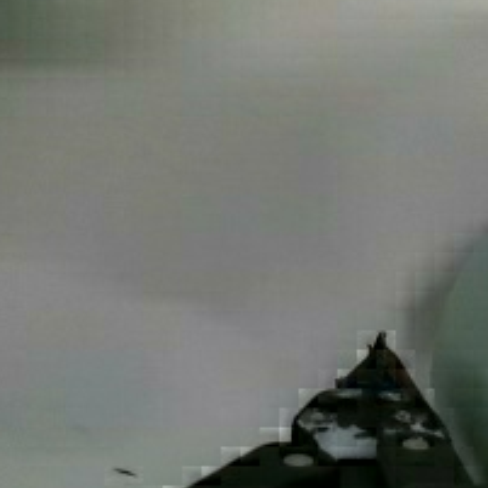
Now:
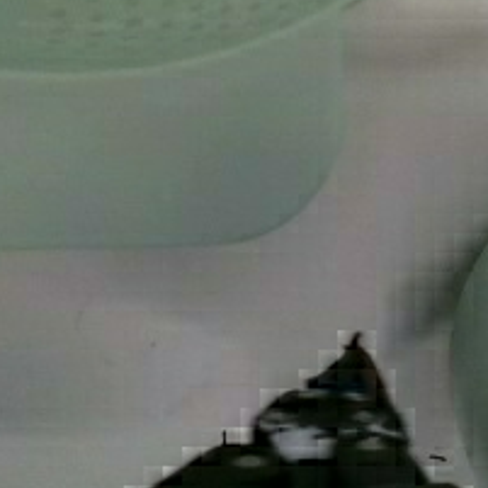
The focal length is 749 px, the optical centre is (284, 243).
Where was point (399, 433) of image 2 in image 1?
on the gripper
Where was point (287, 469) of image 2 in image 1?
on the gripper
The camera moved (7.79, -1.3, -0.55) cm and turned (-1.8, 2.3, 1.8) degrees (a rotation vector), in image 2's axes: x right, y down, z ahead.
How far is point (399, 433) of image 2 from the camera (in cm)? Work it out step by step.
Same point in image 1: it moves with the camera, so can't triangulate
Depth: about 12.4 cm
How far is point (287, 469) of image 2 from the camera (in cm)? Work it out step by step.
Same point in image 1: it moves with the camera, so can't triangulate
Depth: about 10.7 cm
